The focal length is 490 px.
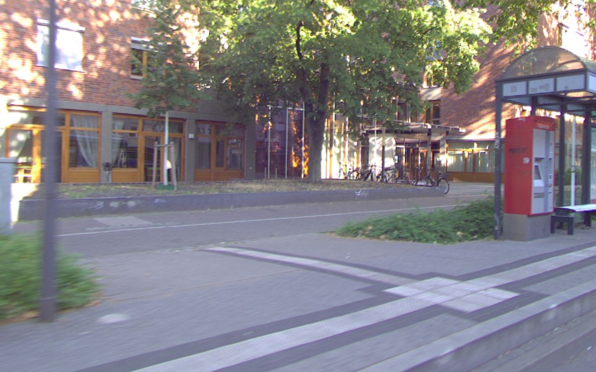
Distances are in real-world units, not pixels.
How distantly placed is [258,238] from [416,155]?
30.2 m

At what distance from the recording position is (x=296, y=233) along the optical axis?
375 inches

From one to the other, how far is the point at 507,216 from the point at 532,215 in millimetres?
377

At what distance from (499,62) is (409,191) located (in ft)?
64.3

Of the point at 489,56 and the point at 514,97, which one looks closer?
the point at 514,97

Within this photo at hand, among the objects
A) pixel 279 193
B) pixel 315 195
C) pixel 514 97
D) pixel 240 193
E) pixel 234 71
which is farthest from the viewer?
pixel 234 71

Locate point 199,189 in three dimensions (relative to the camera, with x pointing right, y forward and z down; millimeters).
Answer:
(-2904, 14574, 105)

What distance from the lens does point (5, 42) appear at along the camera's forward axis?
18.3 m

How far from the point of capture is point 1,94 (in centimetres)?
1824

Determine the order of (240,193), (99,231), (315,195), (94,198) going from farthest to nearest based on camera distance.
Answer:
1. (315,195)
2. (240,193)
3. (94,198)
4. (99,231)

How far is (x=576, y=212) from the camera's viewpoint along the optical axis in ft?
34.7

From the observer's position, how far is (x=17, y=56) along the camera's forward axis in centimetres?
1854

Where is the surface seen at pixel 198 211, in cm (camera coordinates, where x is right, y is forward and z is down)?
(-253, 1258, 61)

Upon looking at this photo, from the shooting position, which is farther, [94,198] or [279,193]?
[279,193]

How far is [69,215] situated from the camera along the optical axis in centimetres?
1109

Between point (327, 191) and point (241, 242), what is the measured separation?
27.8 feet

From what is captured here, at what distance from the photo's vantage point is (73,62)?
65.7 ft

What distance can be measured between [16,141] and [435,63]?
1827 centimetres

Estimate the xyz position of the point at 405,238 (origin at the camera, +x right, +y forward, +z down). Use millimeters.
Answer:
(1792, 8257, 837)

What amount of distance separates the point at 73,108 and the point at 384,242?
16.8 metres

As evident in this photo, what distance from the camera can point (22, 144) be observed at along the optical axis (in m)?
23.1

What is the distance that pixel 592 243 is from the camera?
23.9 feet

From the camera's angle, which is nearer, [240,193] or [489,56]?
[240,193]
